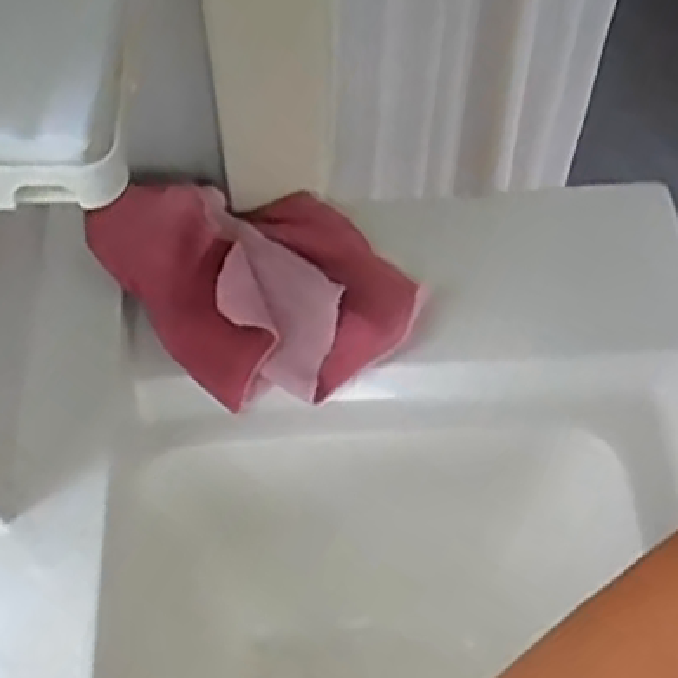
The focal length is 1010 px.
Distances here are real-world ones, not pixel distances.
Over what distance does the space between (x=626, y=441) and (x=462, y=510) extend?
10.8cm

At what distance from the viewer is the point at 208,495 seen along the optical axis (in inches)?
22.90

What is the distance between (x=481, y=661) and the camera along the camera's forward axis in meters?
0.659

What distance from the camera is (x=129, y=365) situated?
0.562 metres

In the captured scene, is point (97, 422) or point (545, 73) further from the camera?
point (545, 73)

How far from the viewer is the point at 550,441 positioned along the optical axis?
56.9 cm

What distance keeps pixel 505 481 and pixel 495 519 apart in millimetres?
29

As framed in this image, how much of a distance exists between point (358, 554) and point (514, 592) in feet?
0.324

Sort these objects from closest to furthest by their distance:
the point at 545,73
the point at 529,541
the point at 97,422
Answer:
the point at 97,422 < the point at 529,541 < the point at 545,73

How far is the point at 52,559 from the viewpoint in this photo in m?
0.472

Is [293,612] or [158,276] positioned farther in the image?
[293,612]

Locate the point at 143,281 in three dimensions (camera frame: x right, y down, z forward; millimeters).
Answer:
(-106, -31, 546)

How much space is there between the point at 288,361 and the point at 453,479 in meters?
0.124

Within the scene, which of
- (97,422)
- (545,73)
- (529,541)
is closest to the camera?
(97,422)

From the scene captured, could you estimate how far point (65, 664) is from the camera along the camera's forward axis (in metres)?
0.448

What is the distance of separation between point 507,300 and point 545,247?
1.59 inches

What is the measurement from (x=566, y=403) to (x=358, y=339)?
121 millimetres

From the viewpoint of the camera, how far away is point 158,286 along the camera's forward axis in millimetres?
547

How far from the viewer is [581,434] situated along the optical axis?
1.842 ft

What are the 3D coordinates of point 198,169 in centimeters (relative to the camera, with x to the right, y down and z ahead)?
(-8.3, -10.0, 59.4)

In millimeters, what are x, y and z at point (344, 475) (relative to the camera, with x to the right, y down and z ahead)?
(3, 81, 592)

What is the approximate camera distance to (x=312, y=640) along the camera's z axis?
26.33 inches

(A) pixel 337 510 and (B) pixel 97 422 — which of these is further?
(A) pixel 337 510
